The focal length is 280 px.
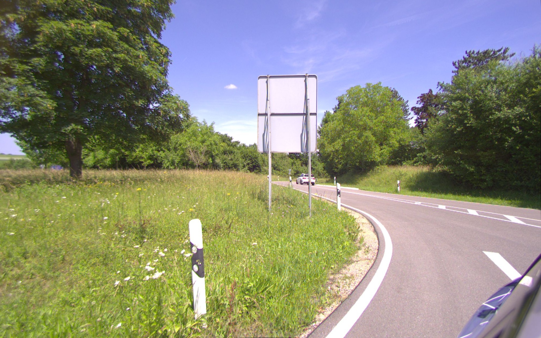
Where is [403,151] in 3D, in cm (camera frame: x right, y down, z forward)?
(2333, -239, 4781)

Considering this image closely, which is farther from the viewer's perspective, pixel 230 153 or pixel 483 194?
pixel 230 153

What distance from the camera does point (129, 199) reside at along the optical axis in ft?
26.6

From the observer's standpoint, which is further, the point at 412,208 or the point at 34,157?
the point at 34,157

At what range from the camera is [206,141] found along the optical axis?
1668 inches

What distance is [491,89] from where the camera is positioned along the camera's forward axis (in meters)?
18.1

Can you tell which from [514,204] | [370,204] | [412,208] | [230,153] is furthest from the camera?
[230,153]

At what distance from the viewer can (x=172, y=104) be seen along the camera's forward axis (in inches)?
574

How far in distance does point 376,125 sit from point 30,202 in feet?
105

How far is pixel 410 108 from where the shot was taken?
5601 cm

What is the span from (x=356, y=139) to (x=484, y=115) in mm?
13391

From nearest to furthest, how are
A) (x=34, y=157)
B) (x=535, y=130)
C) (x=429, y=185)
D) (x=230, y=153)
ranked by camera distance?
(x=535, y=130) → (x=429, y=185) → (x=34, y=157) → (x=230, y=153)

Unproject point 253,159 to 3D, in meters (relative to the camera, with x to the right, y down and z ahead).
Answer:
(-2.85, -1.44, 60.56)

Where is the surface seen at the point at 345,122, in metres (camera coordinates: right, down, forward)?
(9.97, -5.38, 35.70)

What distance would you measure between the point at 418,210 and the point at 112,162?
52.6 m

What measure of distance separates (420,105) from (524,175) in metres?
34.6

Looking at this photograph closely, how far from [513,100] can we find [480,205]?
35.0 feet

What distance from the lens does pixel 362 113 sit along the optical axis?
107ft

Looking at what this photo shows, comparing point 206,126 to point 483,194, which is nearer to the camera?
point 483,194

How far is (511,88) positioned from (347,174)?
25.6 meters

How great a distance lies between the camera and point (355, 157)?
121 ft

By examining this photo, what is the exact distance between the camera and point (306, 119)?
9375 mm

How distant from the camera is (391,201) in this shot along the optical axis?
44.0 ft
